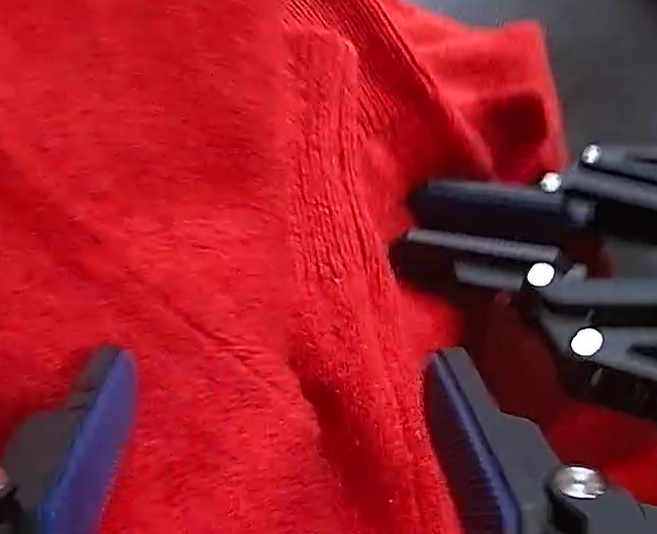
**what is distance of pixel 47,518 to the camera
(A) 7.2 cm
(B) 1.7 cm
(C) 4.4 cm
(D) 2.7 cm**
A

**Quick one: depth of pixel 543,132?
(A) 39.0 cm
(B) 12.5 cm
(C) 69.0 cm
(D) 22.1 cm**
D

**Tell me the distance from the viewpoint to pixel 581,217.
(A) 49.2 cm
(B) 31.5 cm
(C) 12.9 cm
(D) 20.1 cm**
D

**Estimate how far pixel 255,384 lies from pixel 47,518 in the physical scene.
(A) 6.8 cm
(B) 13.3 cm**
A

